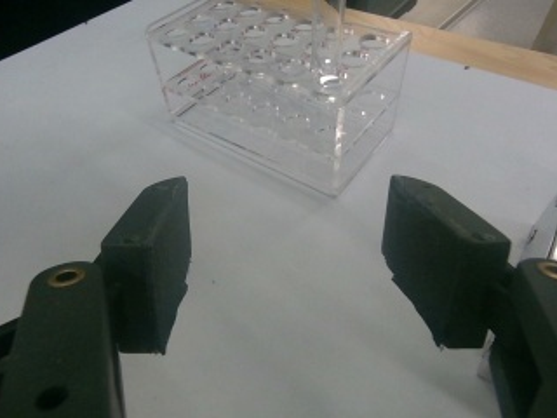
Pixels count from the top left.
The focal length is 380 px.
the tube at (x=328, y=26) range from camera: 23.0 centimeters.
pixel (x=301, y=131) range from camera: 22.4 centimeters.
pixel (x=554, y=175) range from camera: 24.7 centimeters.
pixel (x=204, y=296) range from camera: 20.0 centimeters.
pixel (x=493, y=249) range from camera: 7.4 centimeters.
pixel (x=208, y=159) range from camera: 27.2 centimeters.
